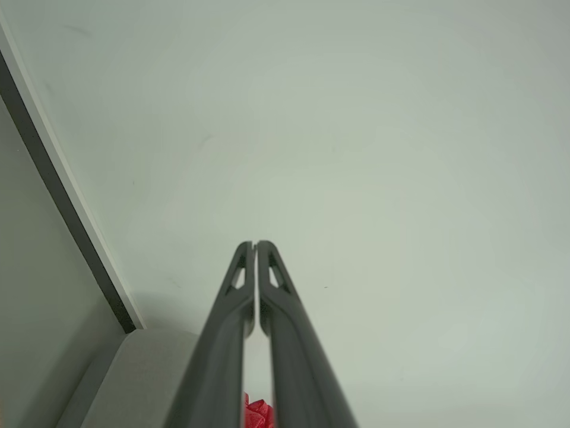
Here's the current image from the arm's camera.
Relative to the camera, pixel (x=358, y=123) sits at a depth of 549 millimeters.
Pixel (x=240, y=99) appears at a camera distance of 512 millimeters.
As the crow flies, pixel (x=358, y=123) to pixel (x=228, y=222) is 326 millimeters.
